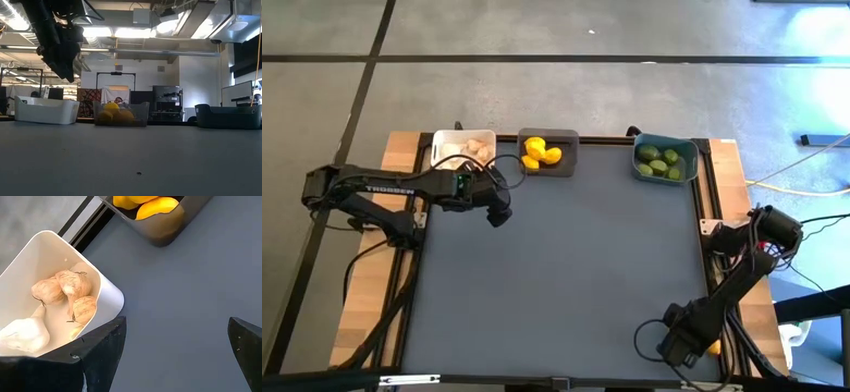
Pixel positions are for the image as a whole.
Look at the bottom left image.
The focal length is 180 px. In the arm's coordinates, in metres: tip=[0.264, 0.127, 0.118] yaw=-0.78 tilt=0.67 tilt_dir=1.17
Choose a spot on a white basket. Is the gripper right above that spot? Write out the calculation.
White basket: at (46, 245)
Going straight down, the gripper lands at: (194, 336)
Offset right in the image: about -0.196 m
Offset up in the image: about 0.127 m
Image right, in the arm's axes = (cos(yaw), sin(yaw)) = (cos(-0.78), sin(-0.78)) = (0.711, -0.703)
Image up, in the arm's axes = (-sin(yaw), cos(yaw)) = (0.703, 0.711)
Move = offset right * image right + offset up * image up = -0.196 * (0.711, -0.703) + 0.127 * (0.703, 0.711) = (-0.050, 0.228) m
New position = tip + move = (0.264, 0.127) + (-0.050, 0.228) = (0.214, 0.355) m
Length of the move = sqrt((-0.050)^2 + 0.228^2) = 0.233 m
Lined up (within 0.02 m)? 0.233 >= 0.02, so no
